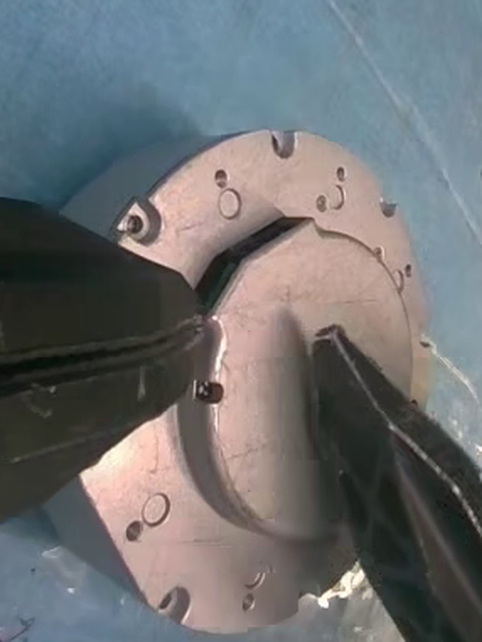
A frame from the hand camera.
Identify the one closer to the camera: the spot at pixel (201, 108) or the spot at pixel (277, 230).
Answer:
the spot at pixel (277, 230)
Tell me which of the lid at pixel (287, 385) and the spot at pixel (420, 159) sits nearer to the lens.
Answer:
the lid at pixel (287, 385)
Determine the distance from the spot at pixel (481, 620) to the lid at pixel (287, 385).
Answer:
50 millimeters
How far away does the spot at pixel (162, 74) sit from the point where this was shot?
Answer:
146 millimeters
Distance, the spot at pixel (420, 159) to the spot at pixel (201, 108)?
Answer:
105 millimeters
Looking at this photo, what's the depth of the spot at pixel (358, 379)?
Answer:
113 millimeters
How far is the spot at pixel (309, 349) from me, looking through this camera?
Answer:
121 millimeters
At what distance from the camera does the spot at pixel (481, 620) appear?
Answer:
115 millimeters
